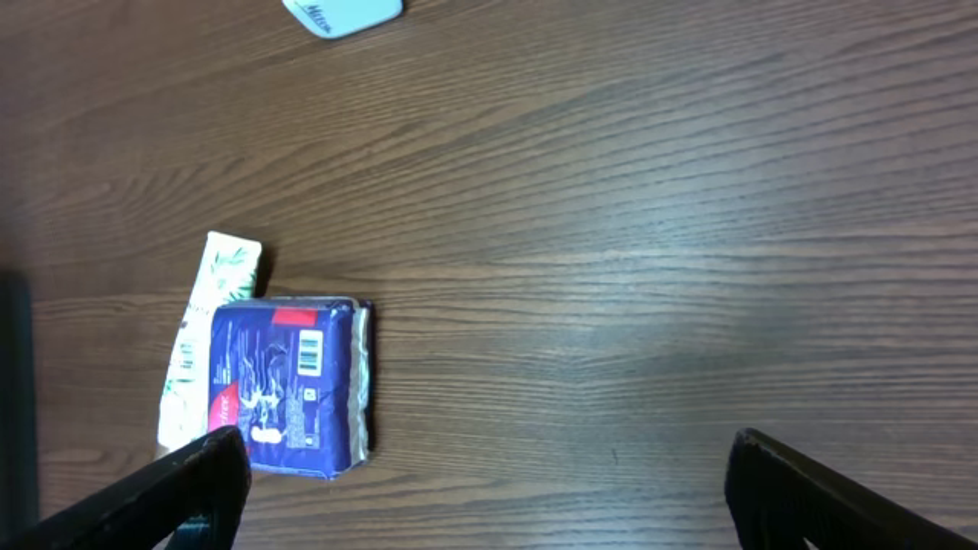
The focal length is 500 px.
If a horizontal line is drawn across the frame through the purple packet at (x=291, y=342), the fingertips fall below it.
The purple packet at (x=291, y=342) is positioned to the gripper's left.
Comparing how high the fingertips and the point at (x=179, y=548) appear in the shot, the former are higher.
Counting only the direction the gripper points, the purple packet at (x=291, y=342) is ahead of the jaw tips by 24 cm.
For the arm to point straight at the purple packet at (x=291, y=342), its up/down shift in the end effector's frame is 13 cm down.
